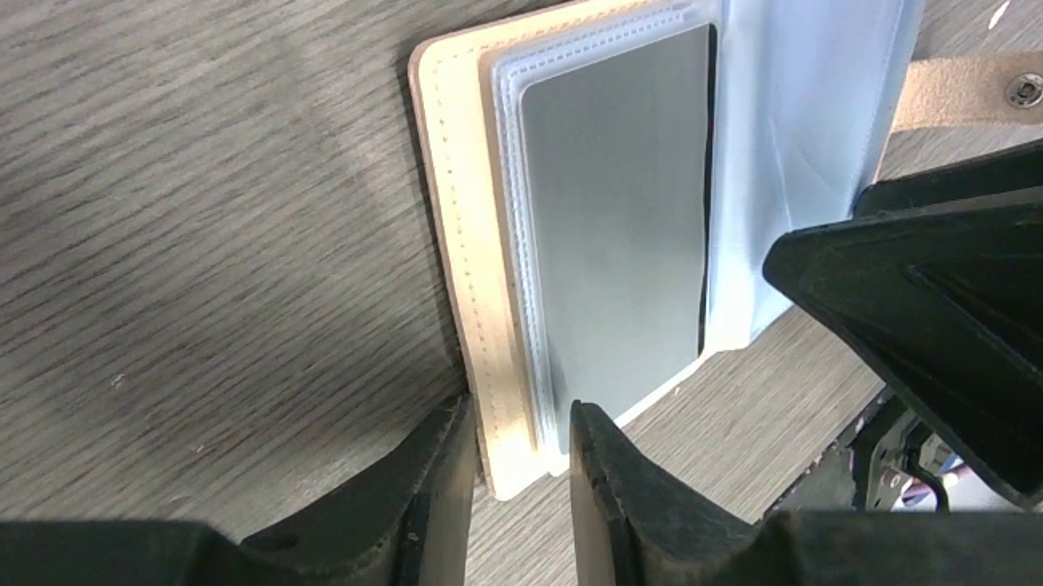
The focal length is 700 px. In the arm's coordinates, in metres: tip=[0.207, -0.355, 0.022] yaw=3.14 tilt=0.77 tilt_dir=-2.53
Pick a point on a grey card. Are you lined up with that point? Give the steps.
Grey card: pixel (616, 114)
Going straight down, the gripper lands at: (504, 403)
Error right in the picture ≈ 0.025 m
Error up in the picture ≈ 0.059 m
Picture right, in the arm's axes = (cos(yaw), sin(yaw)) = (cos(3.14), sin(3.14)) = (-1.000, 0.002)
Picture up, in the arm's axes = (-sin(yaw), cos(yaw)) = (-0.002, -1.000)
Move = error right * picture right + error up * picture up = 0.025 * (-1.000, 0.002) + 0.059 * (-0.002, -1.000) = (-0.025, -0.059) m
Target = tip + move = (0.207, -0.355) + (-0.025, -0.059) = (0.182, -0.414) m
Length of the move = sqrt((-0.025)^2 + (-0.059)^2) = 0.064 m
Lined up (within 0.02 m)? 0.064 >= 0.02, so no
